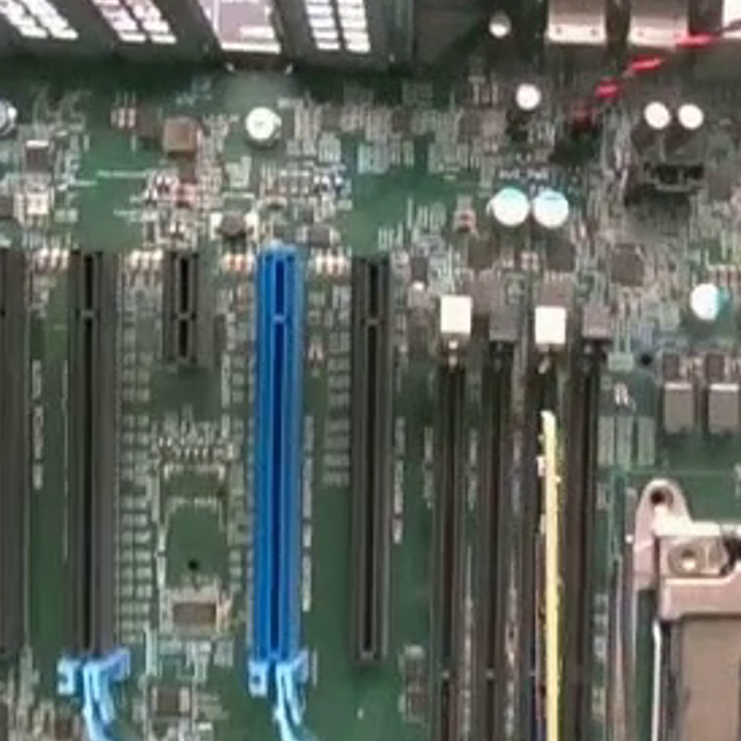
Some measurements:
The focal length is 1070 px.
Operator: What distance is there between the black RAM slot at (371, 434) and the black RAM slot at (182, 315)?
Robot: Best guess: 48mm.
